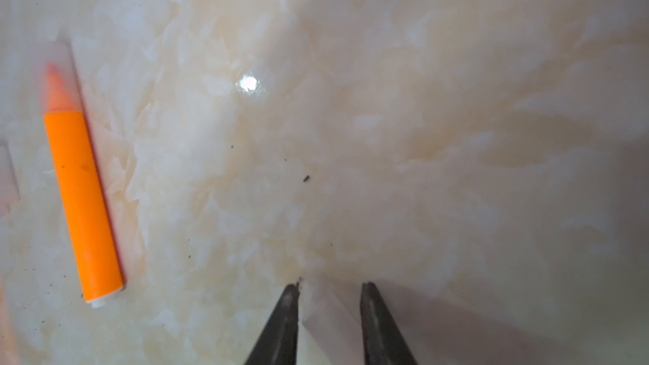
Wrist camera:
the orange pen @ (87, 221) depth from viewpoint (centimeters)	13.2
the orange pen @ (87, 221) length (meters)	0.136
